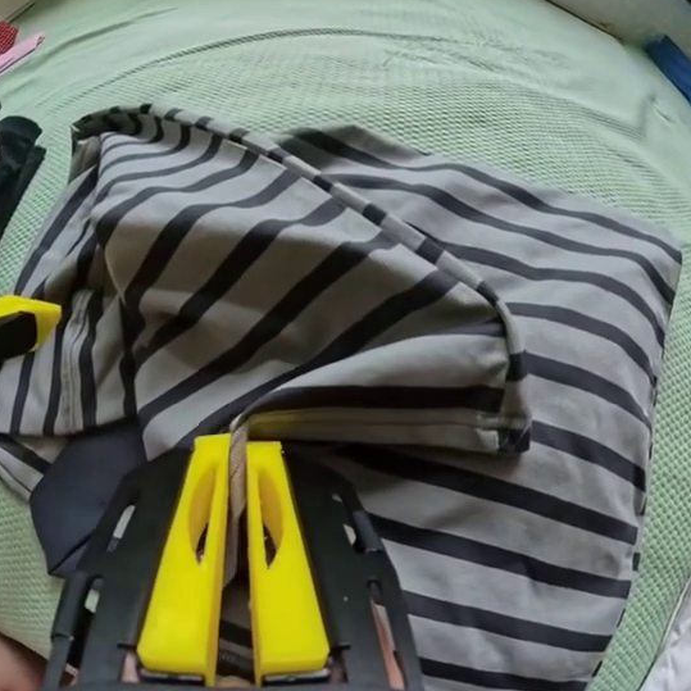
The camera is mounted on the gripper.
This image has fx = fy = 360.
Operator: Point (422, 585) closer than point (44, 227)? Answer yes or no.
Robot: Yes
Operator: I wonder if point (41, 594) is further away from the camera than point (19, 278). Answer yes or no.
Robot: No
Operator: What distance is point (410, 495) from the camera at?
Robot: ~16.2 centimeters
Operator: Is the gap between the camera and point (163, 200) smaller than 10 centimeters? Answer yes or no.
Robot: No
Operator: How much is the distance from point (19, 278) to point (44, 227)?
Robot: ~4.9 centimeters
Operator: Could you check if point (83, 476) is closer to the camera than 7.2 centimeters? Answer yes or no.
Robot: No
